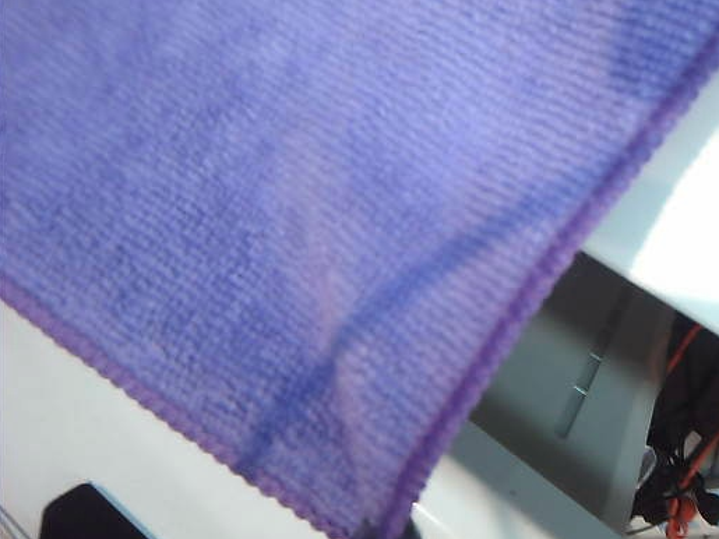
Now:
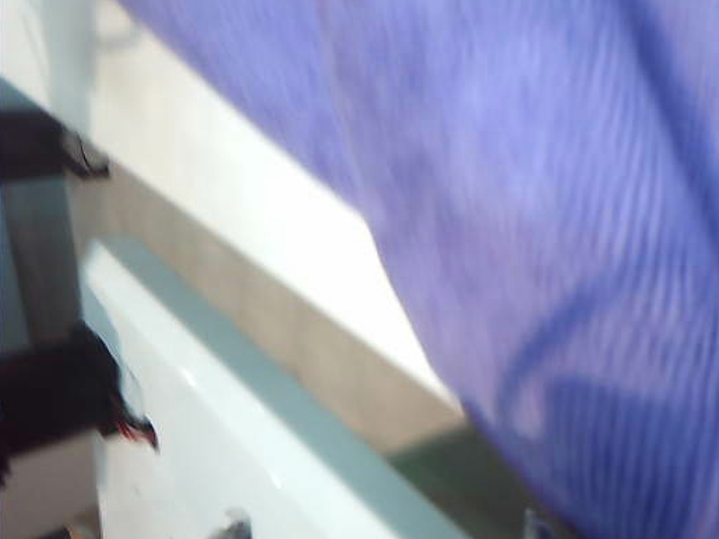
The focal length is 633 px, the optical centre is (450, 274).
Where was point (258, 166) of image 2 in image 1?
out of view
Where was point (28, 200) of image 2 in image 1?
out of view
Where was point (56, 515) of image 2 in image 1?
out of view
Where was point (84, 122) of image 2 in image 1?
out of view
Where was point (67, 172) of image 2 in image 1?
out of view
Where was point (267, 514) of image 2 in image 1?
out of view
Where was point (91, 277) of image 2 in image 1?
out of view
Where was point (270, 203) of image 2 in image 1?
out of view
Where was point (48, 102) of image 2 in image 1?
out of view
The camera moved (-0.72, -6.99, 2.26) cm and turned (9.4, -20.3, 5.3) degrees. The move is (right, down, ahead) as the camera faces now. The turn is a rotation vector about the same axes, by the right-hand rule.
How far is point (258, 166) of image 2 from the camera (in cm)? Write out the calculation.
Match in image 1: out of view, so can't triangulate
Estimated depth ≈ 20.5 cm
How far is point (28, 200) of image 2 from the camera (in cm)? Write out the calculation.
Match in image 1: out of view, so can't triangulate
Estimated depth ≈ 278.0 cm
